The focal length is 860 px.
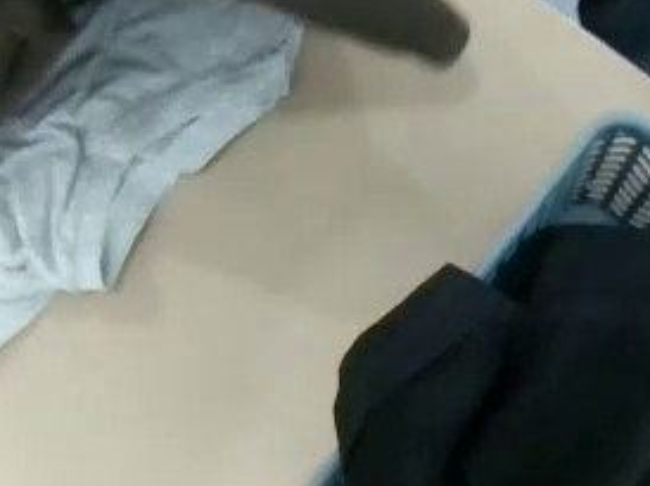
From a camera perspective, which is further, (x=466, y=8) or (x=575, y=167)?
(x=466, y=8)

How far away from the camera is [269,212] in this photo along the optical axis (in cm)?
54.4

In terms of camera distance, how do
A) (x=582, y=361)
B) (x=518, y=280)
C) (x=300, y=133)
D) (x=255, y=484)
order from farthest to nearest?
1. (x=300, y=133)
2. (x=255, y=484)
3. (x=518, y=280)
4. (x=582, y=361)

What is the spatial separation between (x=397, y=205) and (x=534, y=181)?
0.087 metres

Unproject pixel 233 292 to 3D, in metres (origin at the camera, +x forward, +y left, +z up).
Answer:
(0.537, 0.057, -0.030)

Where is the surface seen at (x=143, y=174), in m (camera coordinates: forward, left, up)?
(0.546, 0.117, 0.045)

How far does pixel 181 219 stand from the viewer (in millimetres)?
550

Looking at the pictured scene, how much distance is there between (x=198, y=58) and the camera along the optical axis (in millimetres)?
546

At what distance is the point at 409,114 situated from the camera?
54.5 centimetres

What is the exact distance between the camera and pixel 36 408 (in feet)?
1.768

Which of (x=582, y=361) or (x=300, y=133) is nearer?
(x=582, y=361)

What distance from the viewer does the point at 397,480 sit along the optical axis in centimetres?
33.3

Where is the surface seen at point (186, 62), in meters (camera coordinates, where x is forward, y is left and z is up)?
(0.546, 0.091, 0.116)

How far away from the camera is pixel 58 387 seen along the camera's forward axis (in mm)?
540

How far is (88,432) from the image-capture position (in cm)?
53.1

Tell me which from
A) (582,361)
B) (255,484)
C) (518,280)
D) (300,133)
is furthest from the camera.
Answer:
(300,133)

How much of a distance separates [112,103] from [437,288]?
0.919 feet

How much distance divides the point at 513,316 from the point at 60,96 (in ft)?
1.090

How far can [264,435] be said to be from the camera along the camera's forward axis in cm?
51.7

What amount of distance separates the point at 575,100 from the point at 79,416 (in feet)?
1.233

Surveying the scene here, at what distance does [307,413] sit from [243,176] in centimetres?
15.4

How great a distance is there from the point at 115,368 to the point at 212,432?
7.6cm
